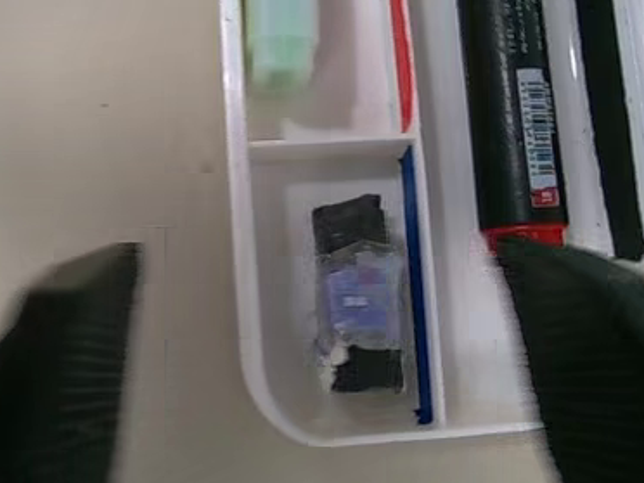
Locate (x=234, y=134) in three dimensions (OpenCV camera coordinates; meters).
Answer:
(-0.020, -0.024, 0.152)

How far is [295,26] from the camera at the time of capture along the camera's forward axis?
0.147 metres

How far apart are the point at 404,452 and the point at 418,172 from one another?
2.37 inches

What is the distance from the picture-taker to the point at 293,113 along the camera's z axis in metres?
0.158

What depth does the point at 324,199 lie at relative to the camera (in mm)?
155

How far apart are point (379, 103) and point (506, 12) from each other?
0.033 metres

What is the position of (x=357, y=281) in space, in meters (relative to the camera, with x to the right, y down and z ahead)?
(0.007, 0.008, 0.139)

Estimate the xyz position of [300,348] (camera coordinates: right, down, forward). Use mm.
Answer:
(-5, 23, 149)

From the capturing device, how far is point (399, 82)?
152 mm

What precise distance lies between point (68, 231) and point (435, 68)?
9.2 centimetres

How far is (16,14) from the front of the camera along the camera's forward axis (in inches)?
6.16

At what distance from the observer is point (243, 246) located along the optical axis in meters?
0.149

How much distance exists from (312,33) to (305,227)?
0.141 ft

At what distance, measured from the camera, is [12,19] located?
0.156 m

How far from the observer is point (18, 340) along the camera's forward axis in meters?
0.071

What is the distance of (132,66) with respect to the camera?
0.157 m

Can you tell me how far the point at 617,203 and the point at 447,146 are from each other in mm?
39

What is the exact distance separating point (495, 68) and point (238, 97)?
0.056 metres
